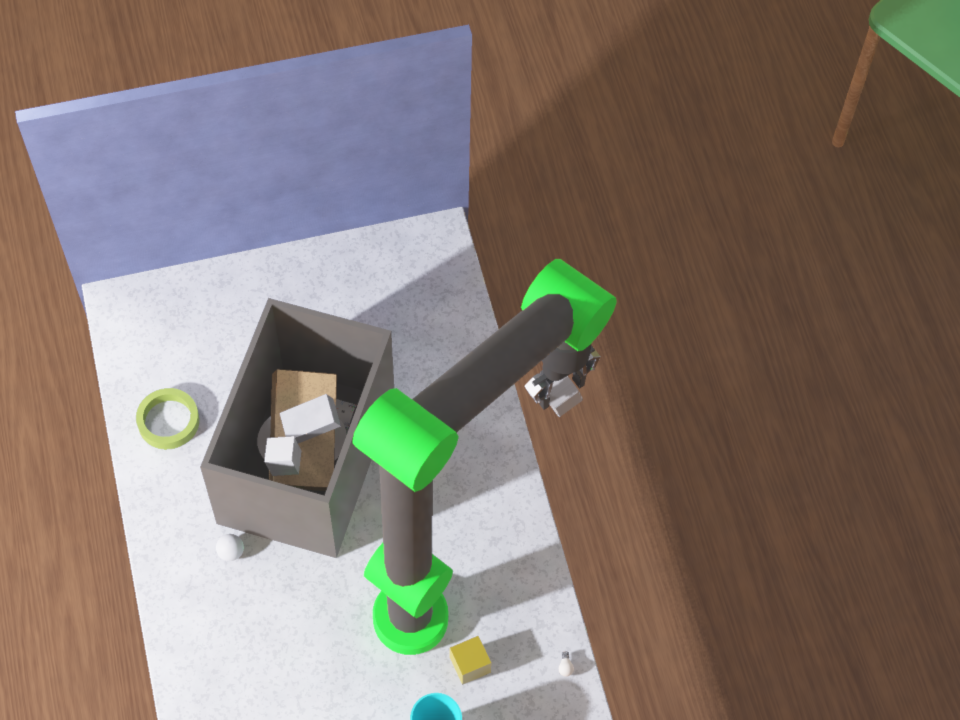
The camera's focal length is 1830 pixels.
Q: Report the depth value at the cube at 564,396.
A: 8.9 ft
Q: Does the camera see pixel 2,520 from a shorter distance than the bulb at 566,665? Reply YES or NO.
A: NO
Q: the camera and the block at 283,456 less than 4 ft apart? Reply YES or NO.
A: NO
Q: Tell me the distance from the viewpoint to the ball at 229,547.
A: 9.3 ft
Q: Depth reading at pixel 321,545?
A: 9.3 ft
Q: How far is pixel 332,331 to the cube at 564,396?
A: 1.3 ft
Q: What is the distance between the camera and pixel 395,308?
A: 10.1 ft
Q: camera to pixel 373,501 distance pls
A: 9.6 ft
